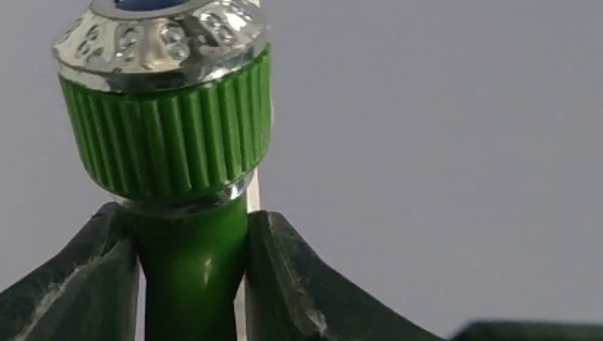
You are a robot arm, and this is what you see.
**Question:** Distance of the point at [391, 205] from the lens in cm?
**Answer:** 67.8 cm

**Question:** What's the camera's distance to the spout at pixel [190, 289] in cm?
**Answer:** 11.9 cm

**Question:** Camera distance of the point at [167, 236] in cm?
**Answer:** 11.4 cm

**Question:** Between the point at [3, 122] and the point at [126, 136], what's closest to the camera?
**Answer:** the point at [126, 136]

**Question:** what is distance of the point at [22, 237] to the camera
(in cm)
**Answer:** 65.7 cm

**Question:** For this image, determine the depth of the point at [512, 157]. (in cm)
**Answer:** 67.5 cm

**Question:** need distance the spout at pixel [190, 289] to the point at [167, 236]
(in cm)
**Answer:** 1.2 cm

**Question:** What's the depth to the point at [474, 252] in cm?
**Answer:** 69.7 cm

